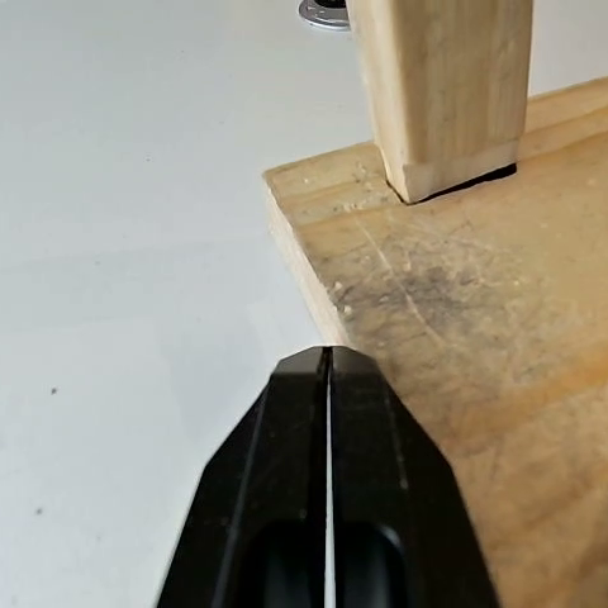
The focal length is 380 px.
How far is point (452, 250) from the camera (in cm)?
11.8
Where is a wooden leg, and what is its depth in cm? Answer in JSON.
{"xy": [446, 62], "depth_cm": 10.7}
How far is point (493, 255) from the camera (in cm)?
11.7
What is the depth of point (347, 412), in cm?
6.8
